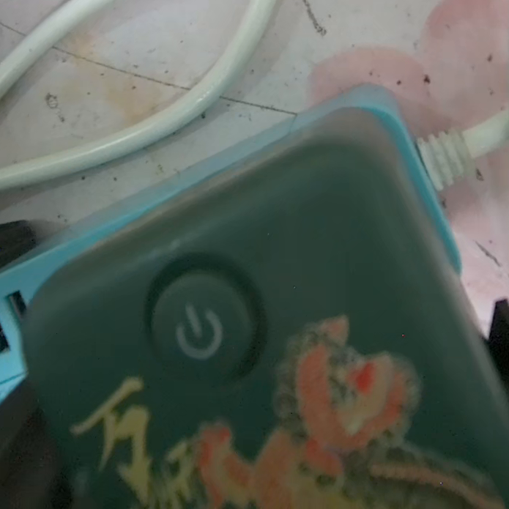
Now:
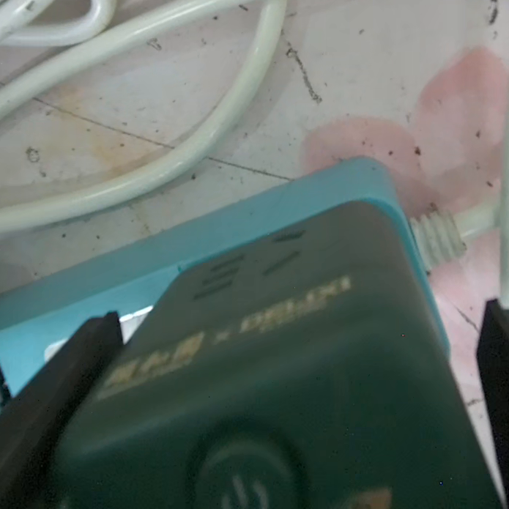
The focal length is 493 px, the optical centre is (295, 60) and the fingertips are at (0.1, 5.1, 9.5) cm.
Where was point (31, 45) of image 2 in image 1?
out of view
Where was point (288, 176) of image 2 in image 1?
[295, 111]
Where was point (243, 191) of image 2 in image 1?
[252, 128]
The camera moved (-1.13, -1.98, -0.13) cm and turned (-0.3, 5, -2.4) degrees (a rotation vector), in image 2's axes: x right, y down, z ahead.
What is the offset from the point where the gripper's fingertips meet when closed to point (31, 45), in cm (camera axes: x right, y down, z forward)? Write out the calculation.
Match in image 1: out of view, so can't triangulate
Estimated depth ≈ 14.2 cm
Right of the camera = (x − centre x) × depth / focal length = (31 − 295) × 14.2 / 493 = -7.6 cm
Down from the camera = (y − centre y) × depth / focal length = (45 − 60) × 14.2 / 493 = -0.4 cm
From the fingertips = (right, down, depth) − fingertips = (-7.6, -0.4, 14.2) − (0.1, 5.1, 9.5) = (-7.7, -5.5, 4.7) cm
Between the fingers? no
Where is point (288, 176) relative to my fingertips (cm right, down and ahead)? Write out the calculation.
Match in image 1: (295, 111)
Lens distortion: small
With the camera's turn undone = (295, 111) rotated by (0.3, -5, 2.4) degrees = (250, 108)
Shift in y = 108 − 176 = -68 px
Pixels from centre = 108 − 60 = 48 px
Depth = (focal length × move down − pixels from centre × move ahead) / shift = (493 × (-1.98) − 48 × (-0.13)) / (-68) = (-976.14 − (-6.24)) / (-68) = -969.9 / (-68) = 14.3 cm
Right of the camera ≈ -0.2 cm
Down from the camera ≈ 3.1 cm
From the fingertips = (right, down, depth) − fingertips = (-0.2, 3.1, 14.3) − (0.1, 5.1, 9.5) = (-0.3, -2.0, 4.8) cm
Between the fingers? no
